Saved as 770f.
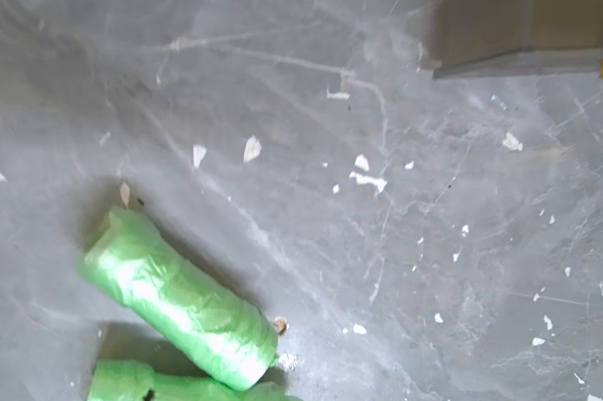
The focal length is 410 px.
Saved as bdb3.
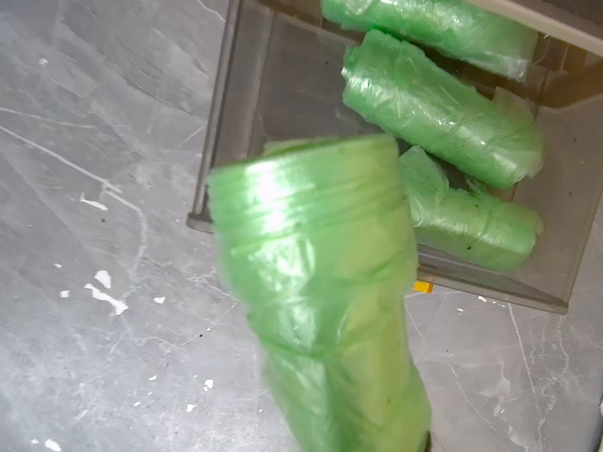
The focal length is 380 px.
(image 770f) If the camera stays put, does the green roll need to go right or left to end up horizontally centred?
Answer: right
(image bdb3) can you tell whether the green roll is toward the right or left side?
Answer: right
